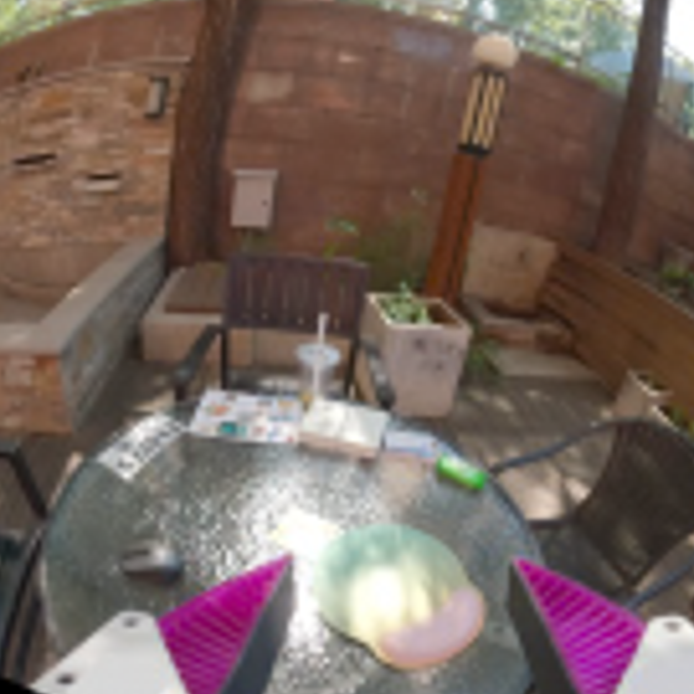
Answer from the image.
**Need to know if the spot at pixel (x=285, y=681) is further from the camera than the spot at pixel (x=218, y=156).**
no

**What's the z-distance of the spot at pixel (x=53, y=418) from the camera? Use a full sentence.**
Seen from the camera, the spot at pixel (x=53, y=418) lies at a depth of 1.70 m.

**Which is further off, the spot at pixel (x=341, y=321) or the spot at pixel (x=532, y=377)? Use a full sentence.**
Between the spot at pixel (x=341, y=321) and the spot at pixel (x=532, y=377), the greater distance from the camera belongs to the spot at pixel (x=532, y=377).

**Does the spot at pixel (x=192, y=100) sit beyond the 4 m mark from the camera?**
no

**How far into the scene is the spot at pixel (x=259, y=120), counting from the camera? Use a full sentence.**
The depth of the spot at pixel (x=259, y=120) is 3.13 m.

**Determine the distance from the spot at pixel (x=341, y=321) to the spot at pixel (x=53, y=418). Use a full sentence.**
Measured point to point, the spot at pixel (x=341, y=321) and the spot at pixel (x=53, y=418) are 1.39 m apart.

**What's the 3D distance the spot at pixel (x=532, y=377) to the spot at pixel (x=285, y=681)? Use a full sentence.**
Measured in 3D, the distance from the spot at pixel (x=532, y=377) to the spot at pixel (x=285, y=681) is 2.82 m.

